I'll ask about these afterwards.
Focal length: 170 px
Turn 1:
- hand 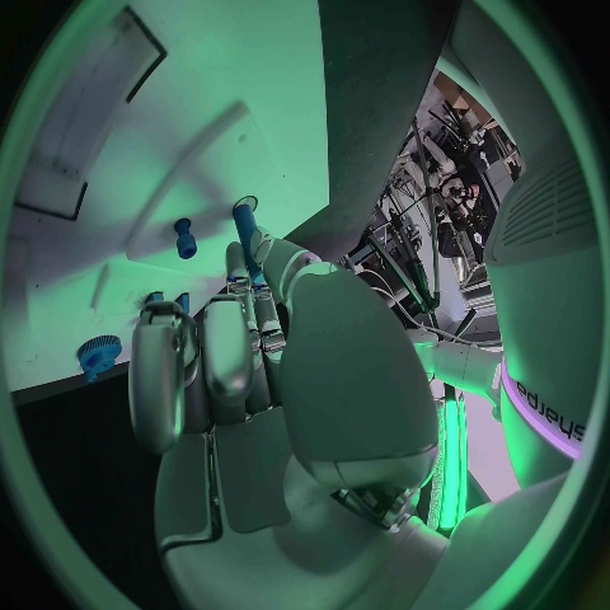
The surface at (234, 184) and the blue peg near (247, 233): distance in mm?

33 millimetres

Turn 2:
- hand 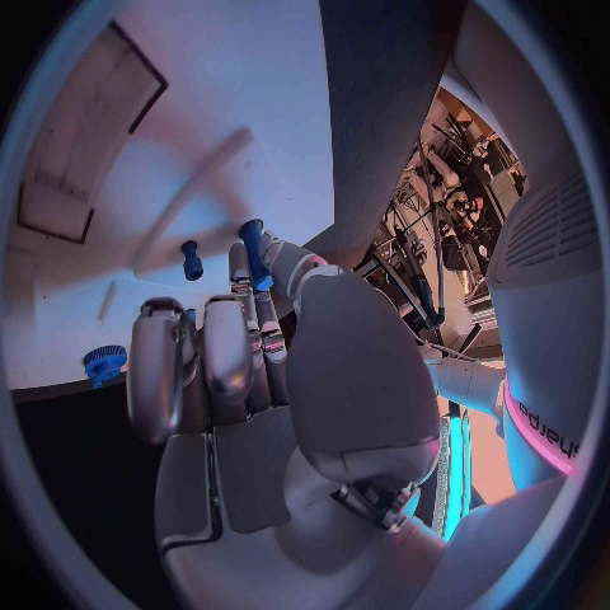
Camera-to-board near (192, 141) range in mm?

59 millimetres

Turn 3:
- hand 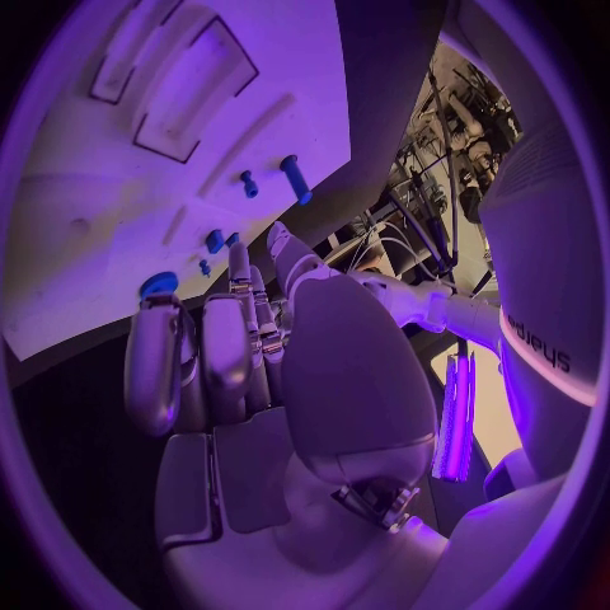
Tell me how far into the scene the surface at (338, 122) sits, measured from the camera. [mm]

150 millimetres

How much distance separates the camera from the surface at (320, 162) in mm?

206 millimetres

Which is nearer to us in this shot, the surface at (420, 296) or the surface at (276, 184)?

the surface at (276, 184)

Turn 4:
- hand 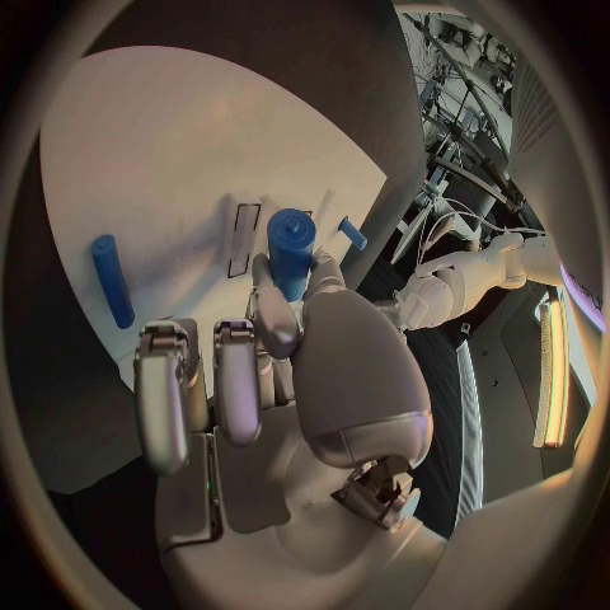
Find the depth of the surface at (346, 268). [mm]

433 millimetres

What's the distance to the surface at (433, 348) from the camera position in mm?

1730 millimetres

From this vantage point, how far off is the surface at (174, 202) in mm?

77 millimetres

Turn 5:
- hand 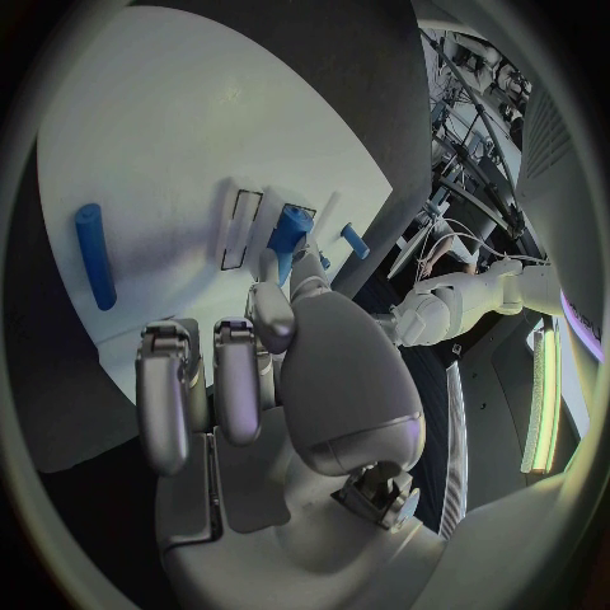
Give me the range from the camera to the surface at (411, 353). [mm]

1716 millimetres

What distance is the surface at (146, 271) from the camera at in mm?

86 millimetres

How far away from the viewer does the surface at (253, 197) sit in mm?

100 millimetres

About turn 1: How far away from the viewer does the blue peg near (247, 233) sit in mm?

130 millimetres

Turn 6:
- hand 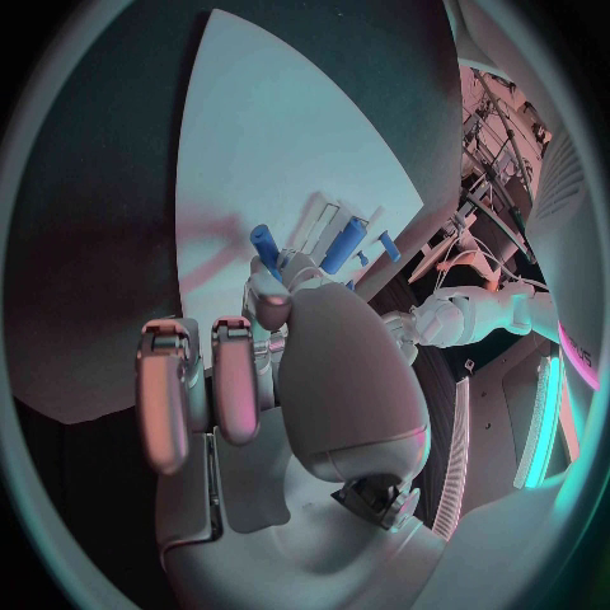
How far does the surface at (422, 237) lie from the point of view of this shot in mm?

470 millimetres

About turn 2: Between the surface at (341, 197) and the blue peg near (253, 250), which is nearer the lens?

the blue peg near (253, 250)

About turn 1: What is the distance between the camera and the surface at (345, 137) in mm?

128 millimetres

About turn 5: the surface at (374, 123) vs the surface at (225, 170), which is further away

the surface at (374, 123)

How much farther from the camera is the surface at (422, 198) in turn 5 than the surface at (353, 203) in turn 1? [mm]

183 millimetres

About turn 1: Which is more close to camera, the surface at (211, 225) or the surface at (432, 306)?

the surface at (211, 225)

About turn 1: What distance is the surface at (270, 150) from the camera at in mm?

101 millimetres

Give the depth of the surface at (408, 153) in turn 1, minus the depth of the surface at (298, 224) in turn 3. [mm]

1282 millimetres

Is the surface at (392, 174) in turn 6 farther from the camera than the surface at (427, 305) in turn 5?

no

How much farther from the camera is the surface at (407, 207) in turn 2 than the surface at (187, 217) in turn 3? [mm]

2058 millimetres

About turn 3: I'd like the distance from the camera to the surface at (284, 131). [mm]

128 millimetres

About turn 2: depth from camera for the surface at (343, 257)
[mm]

418 millimetres

